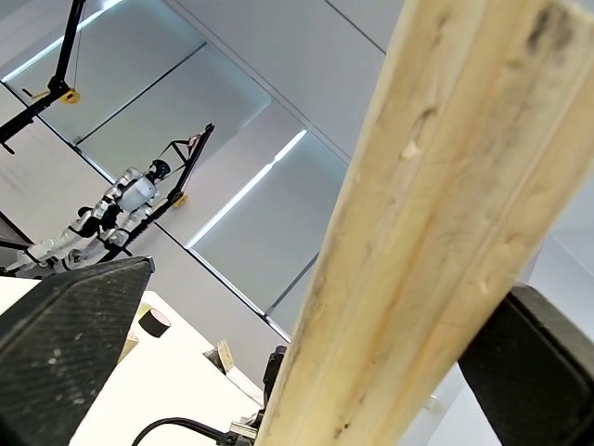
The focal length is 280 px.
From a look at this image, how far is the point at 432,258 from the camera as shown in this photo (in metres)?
0.060

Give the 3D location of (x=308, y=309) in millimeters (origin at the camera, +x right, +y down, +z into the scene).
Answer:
(3, 17, 70)

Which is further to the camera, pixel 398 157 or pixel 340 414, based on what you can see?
pixel 340 414

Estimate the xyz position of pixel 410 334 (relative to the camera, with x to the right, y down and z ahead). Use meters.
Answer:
(0.027, 0.022, 0.067)

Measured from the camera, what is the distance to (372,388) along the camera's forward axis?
2.93 inches

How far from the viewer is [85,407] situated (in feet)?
0.205

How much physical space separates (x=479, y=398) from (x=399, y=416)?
0.073ft

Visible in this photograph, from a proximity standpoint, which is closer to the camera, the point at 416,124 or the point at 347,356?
the point at 416,124

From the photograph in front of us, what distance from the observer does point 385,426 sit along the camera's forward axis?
80 millimetres

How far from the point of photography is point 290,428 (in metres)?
0.083

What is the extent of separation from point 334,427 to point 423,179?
0.071 meters

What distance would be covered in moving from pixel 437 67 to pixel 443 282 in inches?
1.63

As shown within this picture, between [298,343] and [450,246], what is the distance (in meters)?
0.043

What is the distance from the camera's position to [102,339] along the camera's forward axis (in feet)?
0.226

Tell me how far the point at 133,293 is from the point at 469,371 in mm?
91

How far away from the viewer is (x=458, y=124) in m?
0.048

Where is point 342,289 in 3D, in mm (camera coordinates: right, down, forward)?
(10, 11, 65)

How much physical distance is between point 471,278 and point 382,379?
34 mm

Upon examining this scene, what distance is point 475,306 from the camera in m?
0.065

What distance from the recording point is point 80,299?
0.201 feet
